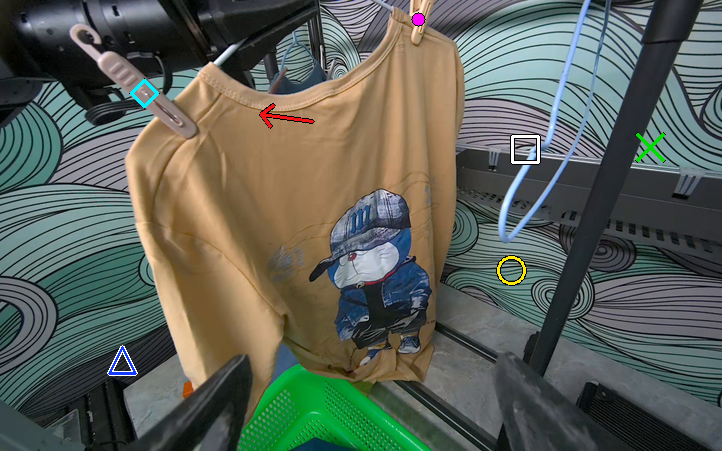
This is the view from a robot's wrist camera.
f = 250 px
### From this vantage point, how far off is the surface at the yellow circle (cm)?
64.8

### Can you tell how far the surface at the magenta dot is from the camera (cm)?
27.4

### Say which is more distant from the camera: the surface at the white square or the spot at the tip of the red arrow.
surface at the white square

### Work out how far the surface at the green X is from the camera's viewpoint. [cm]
40.8

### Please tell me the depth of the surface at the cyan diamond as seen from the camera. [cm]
17.7

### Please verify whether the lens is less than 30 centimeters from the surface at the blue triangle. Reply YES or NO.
NO.

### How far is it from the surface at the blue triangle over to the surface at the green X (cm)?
115.3

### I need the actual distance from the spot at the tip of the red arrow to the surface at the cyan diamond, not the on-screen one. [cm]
7.9

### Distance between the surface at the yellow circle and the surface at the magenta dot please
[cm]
58.2

